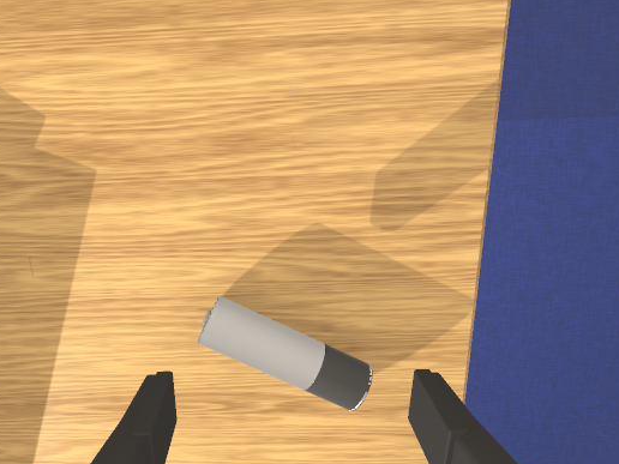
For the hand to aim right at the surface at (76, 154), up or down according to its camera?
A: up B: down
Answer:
A
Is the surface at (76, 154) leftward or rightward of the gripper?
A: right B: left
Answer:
B
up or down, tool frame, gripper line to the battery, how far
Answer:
up: 7 millimeters
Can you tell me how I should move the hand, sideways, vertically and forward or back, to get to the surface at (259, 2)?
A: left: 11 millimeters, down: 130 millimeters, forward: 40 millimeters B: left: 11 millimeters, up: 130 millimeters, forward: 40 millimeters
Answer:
B
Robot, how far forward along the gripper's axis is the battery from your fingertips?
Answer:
16 millimeters
